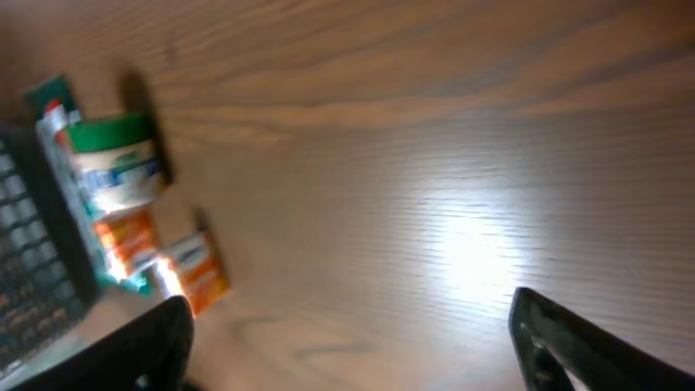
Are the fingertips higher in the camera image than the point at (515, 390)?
yes
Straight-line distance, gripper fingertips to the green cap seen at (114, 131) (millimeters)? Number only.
309
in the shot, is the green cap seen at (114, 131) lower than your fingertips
no
